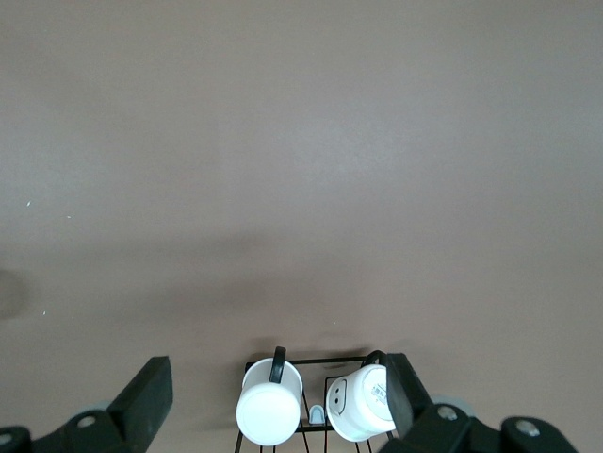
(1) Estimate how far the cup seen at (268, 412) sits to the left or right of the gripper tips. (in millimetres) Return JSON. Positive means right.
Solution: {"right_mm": -33}
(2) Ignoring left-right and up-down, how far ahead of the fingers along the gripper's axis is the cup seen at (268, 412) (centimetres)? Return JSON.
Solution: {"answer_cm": 30.0}
